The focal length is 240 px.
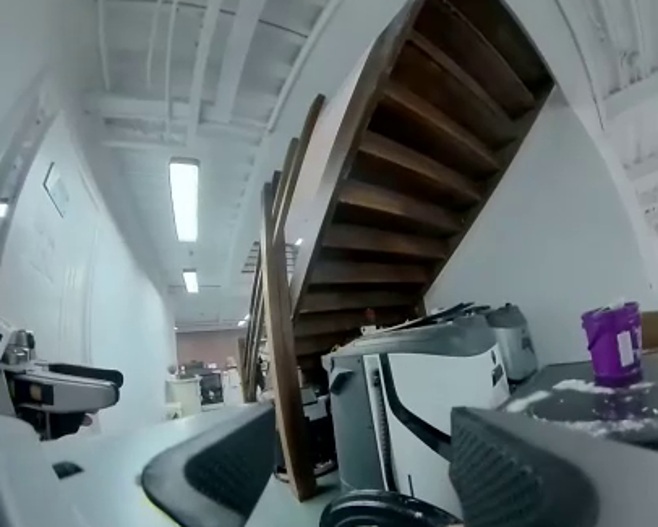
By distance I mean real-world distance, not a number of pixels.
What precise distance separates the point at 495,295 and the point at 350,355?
1317 millimetres

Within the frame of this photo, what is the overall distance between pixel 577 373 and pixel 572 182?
1366 millimetres

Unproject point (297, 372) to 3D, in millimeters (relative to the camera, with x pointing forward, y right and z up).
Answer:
(1530, -223, -718)

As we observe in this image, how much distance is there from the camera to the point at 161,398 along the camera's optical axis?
3.058 meters

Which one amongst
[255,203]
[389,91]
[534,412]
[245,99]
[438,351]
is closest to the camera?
[534,412]

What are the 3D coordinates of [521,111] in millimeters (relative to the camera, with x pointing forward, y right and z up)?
(1274, 1295, 1123)

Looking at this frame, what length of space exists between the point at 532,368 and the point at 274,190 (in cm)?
217.1

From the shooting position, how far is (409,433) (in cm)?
62.7

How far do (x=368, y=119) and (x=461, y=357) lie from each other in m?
1.033

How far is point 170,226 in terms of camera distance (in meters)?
2.759

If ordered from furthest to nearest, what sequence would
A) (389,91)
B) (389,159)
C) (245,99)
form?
(245,99) → (389,159) → (389,91)

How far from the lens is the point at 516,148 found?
4.507 feet

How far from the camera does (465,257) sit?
1.764 meters

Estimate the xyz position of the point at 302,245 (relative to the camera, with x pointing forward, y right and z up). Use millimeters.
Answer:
(1509, -165, 111)

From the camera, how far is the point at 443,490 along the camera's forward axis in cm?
49.7

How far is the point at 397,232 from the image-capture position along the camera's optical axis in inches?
66.61

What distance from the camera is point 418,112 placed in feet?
3.520

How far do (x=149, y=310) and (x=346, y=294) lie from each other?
3.128 m

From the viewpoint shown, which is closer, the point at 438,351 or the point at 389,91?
the point at 438,351

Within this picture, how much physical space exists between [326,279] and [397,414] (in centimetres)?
100.2

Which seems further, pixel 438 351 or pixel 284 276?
pixel 284 276

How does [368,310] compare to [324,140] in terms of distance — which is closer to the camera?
[324,140]

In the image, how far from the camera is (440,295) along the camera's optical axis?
6.453 ft
